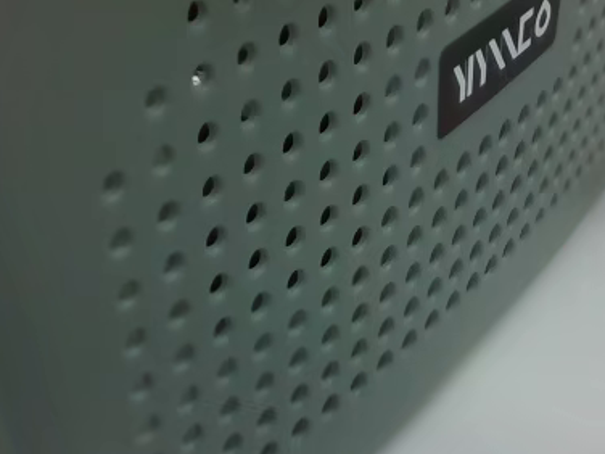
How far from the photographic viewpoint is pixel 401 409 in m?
0.257

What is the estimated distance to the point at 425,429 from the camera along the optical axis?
0.910ft

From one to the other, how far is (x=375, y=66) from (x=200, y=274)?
5.5 centimetres

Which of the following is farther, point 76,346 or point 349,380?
point 349,380

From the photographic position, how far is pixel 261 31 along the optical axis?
0.163 metres

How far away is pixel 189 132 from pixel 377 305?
0.083m

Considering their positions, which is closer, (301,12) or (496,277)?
(301,12)

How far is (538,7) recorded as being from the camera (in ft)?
0.795

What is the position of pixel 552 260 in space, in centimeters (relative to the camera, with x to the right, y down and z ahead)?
(8.7, 1.2, 34.6)

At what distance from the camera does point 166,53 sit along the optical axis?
14.8 centimetres

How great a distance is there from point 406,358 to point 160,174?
0.112 m

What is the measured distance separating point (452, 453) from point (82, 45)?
175 mm

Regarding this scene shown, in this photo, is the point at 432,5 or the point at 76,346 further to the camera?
the point at 432,5

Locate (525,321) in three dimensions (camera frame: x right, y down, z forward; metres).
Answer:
(0.072, 0.030, 0.318)

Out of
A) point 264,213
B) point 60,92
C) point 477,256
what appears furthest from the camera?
point 477,256

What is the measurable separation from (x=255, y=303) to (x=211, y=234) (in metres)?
0.023

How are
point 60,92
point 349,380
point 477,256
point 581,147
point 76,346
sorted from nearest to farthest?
point 60,92
point 76,346
point 349,380
point 477,256
point 581,147

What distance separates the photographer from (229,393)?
193 millimetres

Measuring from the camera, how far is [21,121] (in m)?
0.131

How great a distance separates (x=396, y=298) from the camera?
23.2 cm

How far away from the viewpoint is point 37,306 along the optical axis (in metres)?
0.145

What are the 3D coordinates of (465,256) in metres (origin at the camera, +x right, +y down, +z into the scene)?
(0.042, 0.008, 0.256)

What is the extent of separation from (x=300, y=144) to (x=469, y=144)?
6.6 cm
